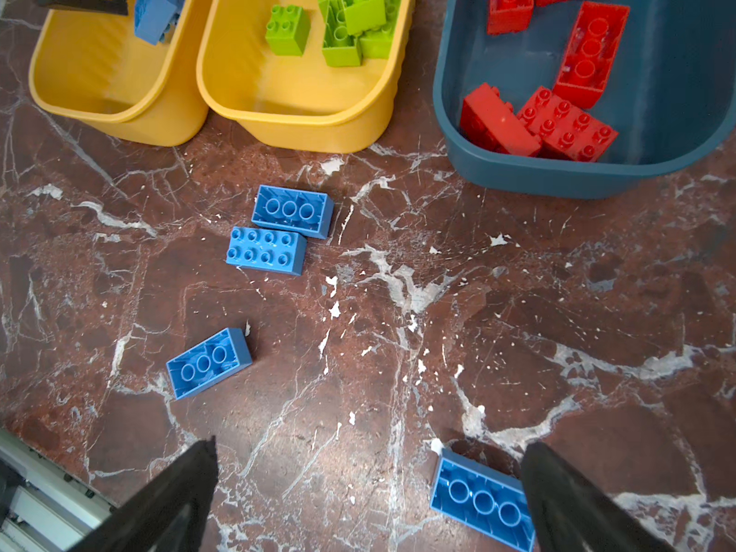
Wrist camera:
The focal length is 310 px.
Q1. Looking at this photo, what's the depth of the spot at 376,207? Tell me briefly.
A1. Looking through the camera, the spot at 376,207 is about 27.1 centimetres away.

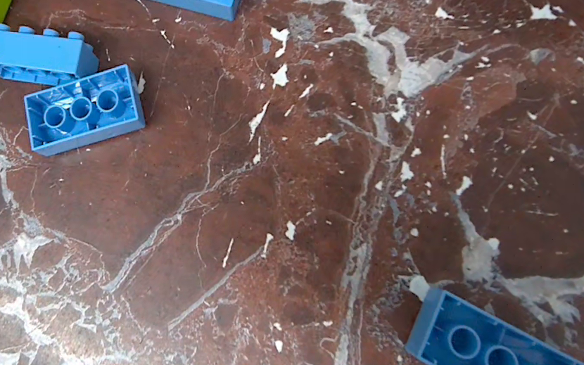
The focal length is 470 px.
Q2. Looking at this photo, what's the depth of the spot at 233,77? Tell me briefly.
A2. Looking through the camera, the spot at 233,77 is about 27.8 centimetres away.

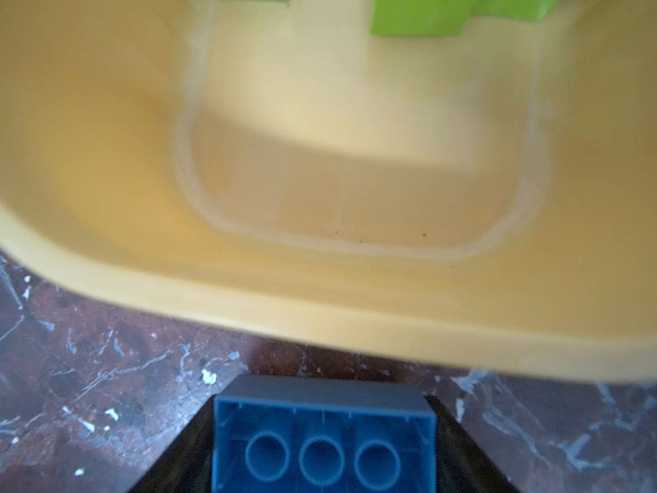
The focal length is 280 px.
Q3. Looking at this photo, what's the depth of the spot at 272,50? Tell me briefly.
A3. Looking through the camera, the spot at 272,50 is about 11.0 centimetres away.

